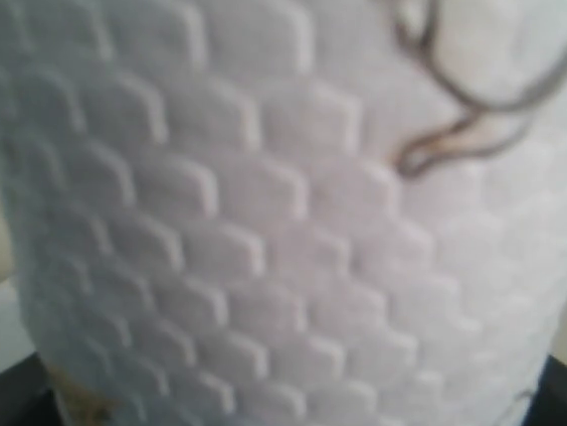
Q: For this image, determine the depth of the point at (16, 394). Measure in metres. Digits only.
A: 0.072
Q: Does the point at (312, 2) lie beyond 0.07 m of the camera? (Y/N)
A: N.
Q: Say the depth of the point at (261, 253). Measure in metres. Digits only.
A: 0.051
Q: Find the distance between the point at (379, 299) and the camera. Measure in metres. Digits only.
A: 0.054
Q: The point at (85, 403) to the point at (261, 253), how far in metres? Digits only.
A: 0.034
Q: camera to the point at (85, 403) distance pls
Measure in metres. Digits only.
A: 0.066
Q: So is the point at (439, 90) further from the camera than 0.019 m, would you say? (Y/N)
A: Y.
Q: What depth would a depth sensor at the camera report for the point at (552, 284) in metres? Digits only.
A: 0.061
